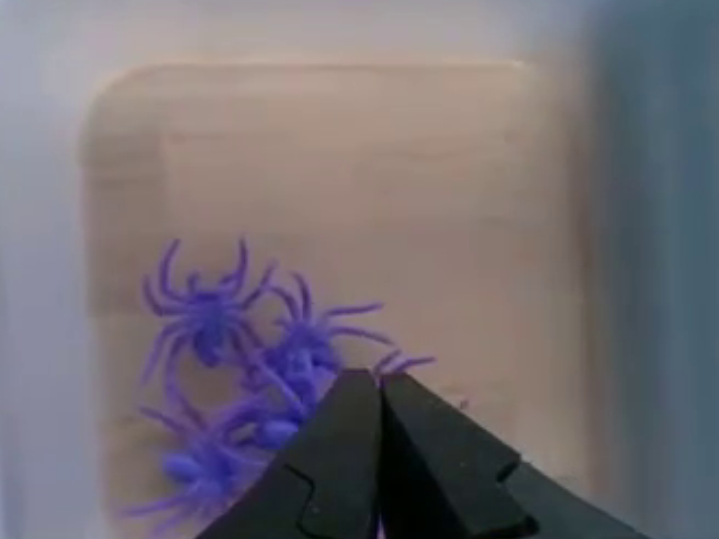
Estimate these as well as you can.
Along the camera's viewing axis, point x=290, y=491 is 67 mm out.
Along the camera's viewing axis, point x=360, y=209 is 150 mm out.
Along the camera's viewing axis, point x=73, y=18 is 134 mm out.
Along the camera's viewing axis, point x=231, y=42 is 144 mm out.
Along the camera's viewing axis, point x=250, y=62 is 145 mm out.
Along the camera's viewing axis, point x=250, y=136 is 144 mm out.
